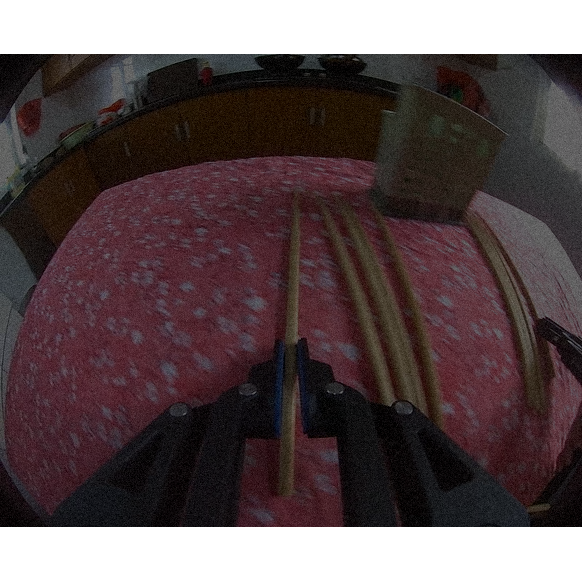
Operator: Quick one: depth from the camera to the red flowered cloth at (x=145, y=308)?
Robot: 144 millimetres.
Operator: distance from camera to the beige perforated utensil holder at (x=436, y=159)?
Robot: 151 millimetres.
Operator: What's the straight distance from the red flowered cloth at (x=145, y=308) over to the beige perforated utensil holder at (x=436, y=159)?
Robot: 285 millimetres.
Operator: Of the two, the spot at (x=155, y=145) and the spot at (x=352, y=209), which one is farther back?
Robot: The spot at (x=155, y=145).
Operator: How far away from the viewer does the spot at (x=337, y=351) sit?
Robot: 130 millimetres.
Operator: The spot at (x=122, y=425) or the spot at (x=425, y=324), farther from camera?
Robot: The spot at (x=425, y=324).
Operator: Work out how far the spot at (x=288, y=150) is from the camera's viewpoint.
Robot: 1127 millimetres.
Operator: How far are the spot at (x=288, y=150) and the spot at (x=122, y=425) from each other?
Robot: 1384 millimetres.
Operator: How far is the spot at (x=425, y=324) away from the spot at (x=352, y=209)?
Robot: 135 millimetres.
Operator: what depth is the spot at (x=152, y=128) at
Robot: 840 millimetres.
